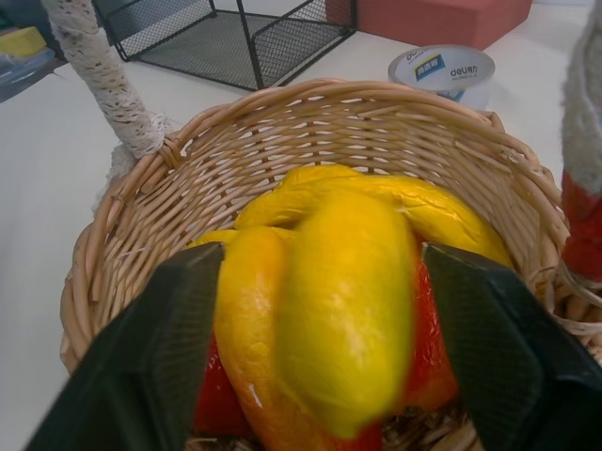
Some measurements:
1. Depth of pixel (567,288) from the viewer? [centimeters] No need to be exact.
9 centimeters
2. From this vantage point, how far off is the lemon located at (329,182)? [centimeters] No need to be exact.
16 centimeters
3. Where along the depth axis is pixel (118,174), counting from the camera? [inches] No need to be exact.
8 inches
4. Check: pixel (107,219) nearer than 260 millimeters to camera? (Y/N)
Y
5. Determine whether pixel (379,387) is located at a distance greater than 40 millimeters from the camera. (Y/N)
Y
